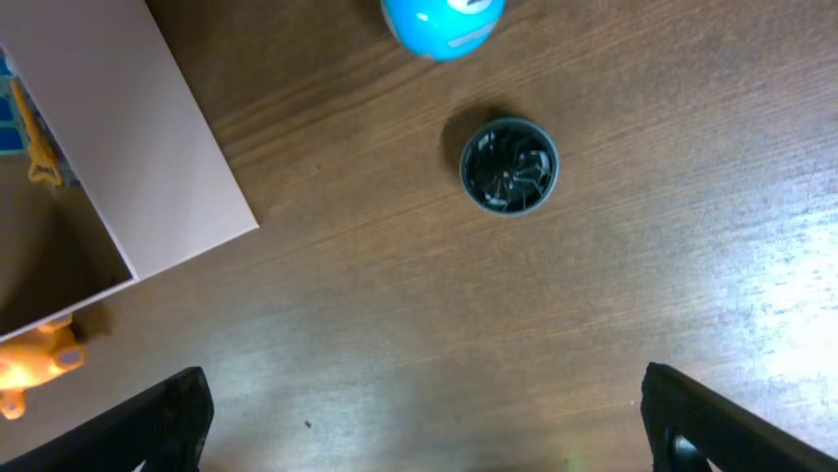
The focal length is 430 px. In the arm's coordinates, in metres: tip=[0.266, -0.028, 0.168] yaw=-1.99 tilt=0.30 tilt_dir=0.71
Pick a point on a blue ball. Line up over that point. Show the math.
Blue ball: at (440, 28)
Where the gripper would land: (492, 214)
Error right in the image ≈ -0.025 m
Error up in the image ≈ 0.093 m
Image right, in the arm's axes = (cos(yaw), sin(yaw)) = (cos(-1.99), sin(-1.99)) = (-0.407, -0.913)
Image up, in the arm's axes = (-sin(yaw), cos(yaw)) = (0.913, -0.407)
Move = error right × image right + error up × image up = -0.025 × (-0.407, -0.913) + 0.093 × (0.913, -0.407) = (0.095, -0.015) m
Target = tip + move = (0.266, -0.028) + (0.095, -0.015) = (0.361, -0.043) m
Distance to move = √(0.095² + (-0.015)²) = 0.096 m
Already lined up (within 0.02 m)? 0.096 ≥ 0.02, so no
